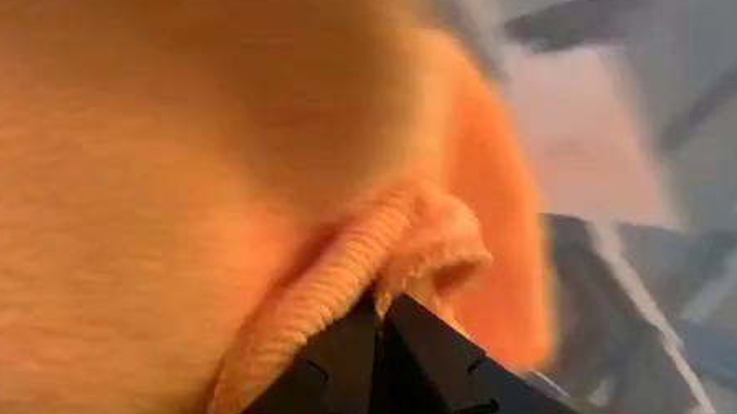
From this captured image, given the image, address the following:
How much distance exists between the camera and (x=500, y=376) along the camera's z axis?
7.0 centimetres

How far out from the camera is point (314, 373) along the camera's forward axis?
2.70 inches

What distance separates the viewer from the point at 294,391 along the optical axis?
2.51 inches

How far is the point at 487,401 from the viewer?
0.063m

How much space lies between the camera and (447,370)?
0.235ft

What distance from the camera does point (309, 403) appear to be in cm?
6.1

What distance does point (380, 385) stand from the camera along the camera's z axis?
83 mm

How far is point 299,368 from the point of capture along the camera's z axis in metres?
0.070
